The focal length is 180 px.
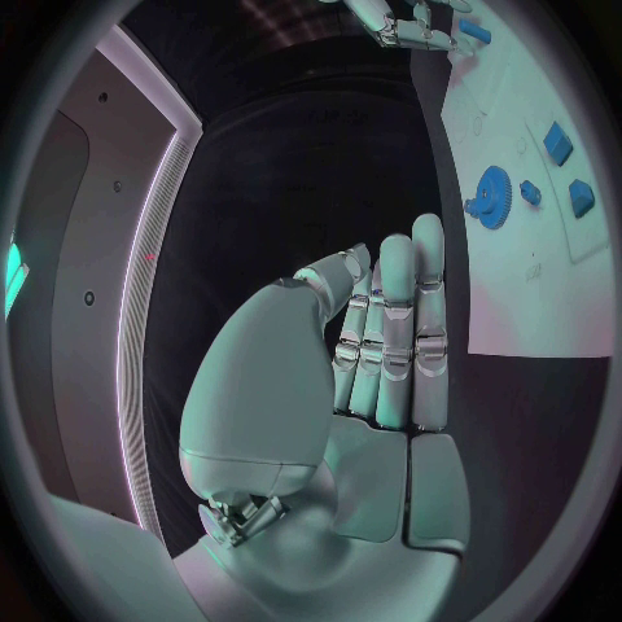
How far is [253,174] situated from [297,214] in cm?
33.8

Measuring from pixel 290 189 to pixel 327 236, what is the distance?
0.23m

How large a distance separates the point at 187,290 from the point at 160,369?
0.48 meters

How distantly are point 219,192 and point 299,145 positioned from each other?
461 millimetres

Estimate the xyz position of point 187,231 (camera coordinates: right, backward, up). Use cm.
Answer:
(-74.1, -83.7, 38.0)

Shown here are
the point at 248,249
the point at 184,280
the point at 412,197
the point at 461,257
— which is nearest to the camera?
the point at 461,257

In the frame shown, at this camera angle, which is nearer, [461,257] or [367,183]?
[461,257]

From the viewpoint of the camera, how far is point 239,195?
27.14 inches

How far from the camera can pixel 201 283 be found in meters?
0.72

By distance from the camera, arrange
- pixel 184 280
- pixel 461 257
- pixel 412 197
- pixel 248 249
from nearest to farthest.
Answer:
pixel 461 257, pixel 412 197, pixel 248 249, pixel 184 280

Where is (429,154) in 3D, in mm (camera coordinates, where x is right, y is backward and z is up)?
(431, -468, 468)

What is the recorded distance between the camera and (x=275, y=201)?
0.60 m

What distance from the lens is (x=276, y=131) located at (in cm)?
66.3

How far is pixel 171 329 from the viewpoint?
79.9 cm

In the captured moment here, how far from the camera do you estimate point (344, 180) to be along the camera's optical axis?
0.51m

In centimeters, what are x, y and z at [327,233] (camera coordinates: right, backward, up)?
(4.1, -50.8, 18.8)

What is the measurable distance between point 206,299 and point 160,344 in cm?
54.2

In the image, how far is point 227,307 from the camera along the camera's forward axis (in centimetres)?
64.1

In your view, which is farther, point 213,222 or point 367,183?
point 213,222

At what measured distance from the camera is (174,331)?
0.79 m

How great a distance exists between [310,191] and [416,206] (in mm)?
354

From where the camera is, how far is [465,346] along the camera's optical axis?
0.21m

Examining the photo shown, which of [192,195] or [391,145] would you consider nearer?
[391,145]
